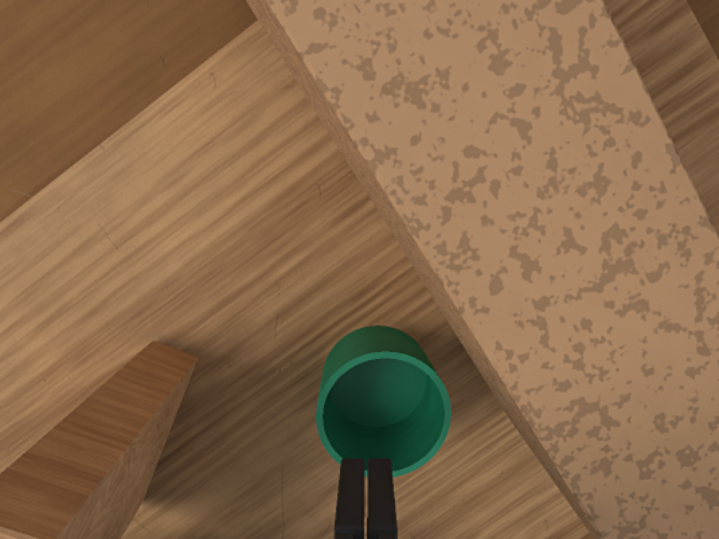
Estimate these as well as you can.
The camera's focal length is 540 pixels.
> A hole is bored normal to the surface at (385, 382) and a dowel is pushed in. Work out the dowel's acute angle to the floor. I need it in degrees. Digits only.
90
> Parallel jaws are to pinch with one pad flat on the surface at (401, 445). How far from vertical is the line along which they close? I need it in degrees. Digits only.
88
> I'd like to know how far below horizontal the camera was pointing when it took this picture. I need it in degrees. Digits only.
80
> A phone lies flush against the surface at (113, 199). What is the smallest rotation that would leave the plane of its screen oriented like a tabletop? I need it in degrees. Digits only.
0
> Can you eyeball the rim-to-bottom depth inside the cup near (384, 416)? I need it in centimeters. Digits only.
3.6
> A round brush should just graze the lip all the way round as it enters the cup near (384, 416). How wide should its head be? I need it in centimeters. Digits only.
4.6
